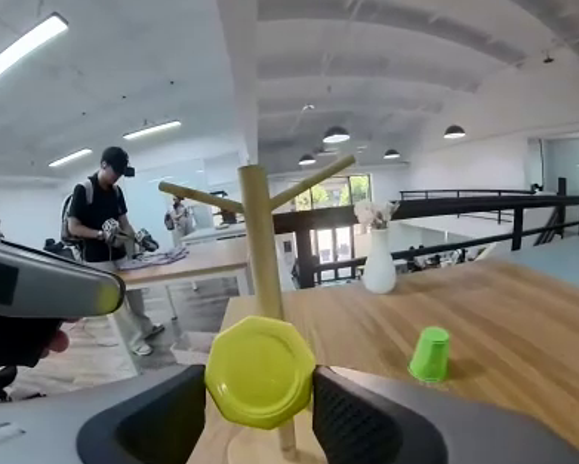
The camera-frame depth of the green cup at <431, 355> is 0.32 m.
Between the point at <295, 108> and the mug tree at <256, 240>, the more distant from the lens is the point at <295, 108>.
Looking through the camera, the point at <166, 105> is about 4.20 m away.
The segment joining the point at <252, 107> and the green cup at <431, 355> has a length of 2.67 m.
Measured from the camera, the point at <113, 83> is 2.89 m away.
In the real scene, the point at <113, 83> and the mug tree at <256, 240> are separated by 4.87 m, point to point.
